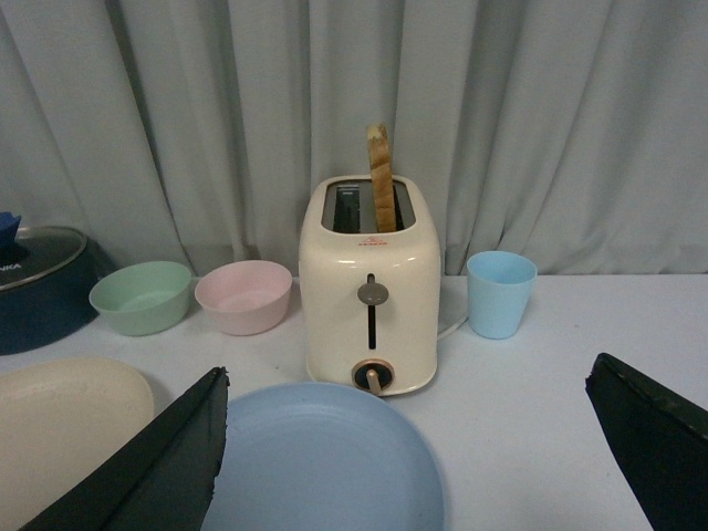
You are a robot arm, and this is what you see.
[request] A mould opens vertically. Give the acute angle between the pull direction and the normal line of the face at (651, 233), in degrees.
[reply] 82 degrees
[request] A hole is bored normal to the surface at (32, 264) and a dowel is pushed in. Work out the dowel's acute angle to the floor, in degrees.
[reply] 88 degrees
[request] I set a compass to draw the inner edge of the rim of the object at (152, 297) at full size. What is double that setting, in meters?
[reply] 0.109 m
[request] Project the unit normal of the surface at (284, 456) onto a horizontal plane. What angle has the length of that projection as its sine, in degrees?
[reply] 2 degrees
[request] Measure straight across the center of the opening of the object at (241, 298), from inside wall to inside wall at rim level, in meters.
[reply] 0.111 m
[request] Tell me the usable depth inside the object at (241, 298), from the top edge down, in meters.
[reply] 0.041 m
